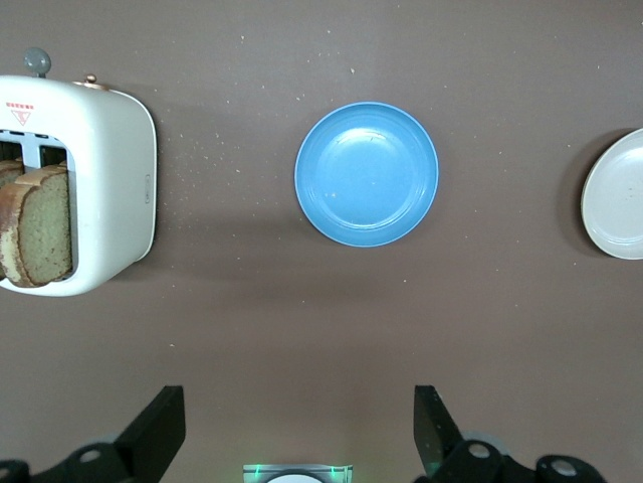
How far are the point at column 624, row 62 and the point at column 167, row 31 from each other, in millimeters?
620
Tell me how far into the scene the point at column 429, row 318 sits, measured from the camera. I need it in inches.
24.7
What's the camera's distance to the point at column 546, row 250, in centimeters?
60.7
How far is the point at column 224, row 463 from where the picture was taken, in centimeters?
68.2
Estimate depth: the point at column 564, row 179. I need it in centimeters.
57.8
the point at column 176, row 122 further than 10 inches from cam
yes
